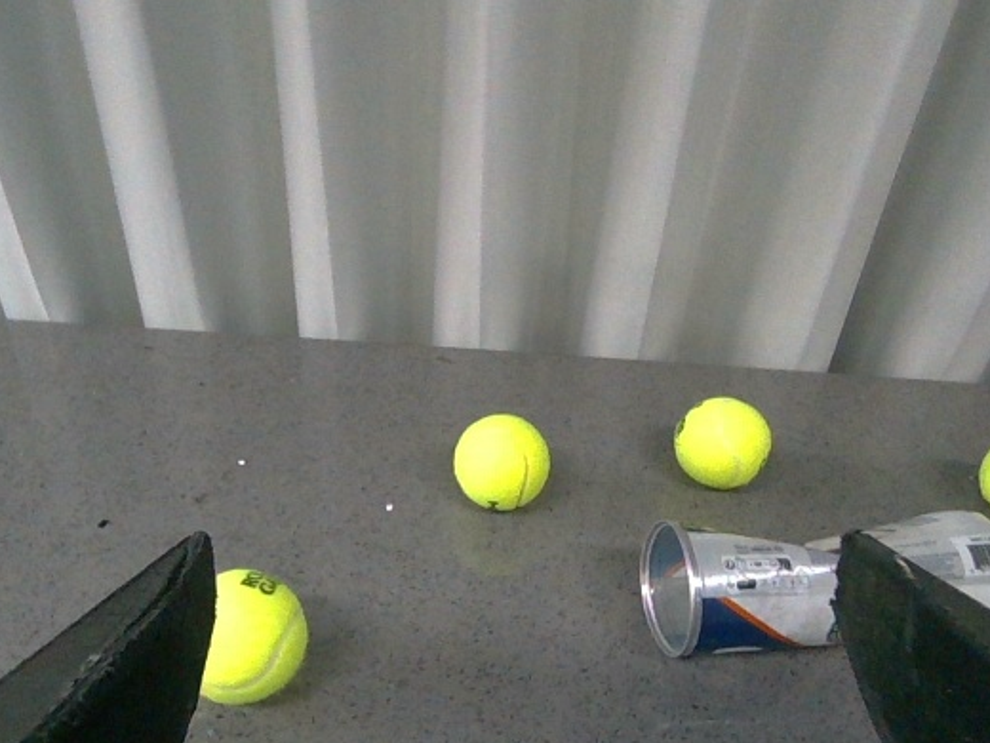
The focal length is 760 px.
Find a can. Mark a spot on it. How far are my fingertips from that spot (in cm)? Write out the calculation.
Where the fingertips would meet: at (514, 565), depth ≈ 10.2 cm
Can: at (718, 593), depth ≈ 39.3 cm
Forward = object depth − fingertip depth = 39.3 − 10.2 = 29.1 cm
Right of the fingertips ≈ 13.1 cm
Down from the fingertips ≈ 7.6 cm
Total distance = √(forward² + right² + down²) = √(29.1² + 13.1² + 7.6²) = 32.8 cm
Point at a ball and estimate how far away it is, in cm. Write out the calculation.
Location: (261, 633)
Edges: (248, 701), (267, 573)
Span in pixels = √((267 − 248)² + (701 − 573)²) = 129 px
Actual span ≈ 6.2 cm
Distance from the camera = focal length × actual span ÷ span in pixels = 760 × 6.2 ÷ 129 = 36.5 cm
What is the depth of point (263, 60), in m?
0.626
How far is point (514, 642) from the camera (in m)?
0.439
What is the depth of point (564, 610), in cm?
46.4
